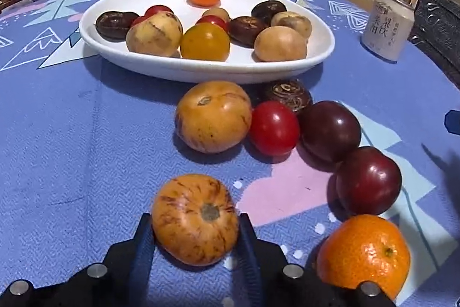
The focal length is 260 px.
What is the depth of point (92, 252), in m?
0.118
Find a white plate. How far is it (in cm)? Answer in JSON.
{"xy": [239, 68], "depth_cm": 15.7}
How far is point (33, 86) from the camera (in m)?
0.205
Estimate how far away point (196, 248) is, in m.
0.101
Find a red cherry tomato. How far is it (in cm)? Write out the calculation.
Position in the image: (275, 130)
Edge pixels: (270, 155), (279, 102)
Apparent size = √((279 - 270)² + (155 - 102)²) = 54 px
True size ≈ 3.2 cm
Depth = focal length · true size / apparent size = 260 · 3.2 / 54 = 15.4 cm
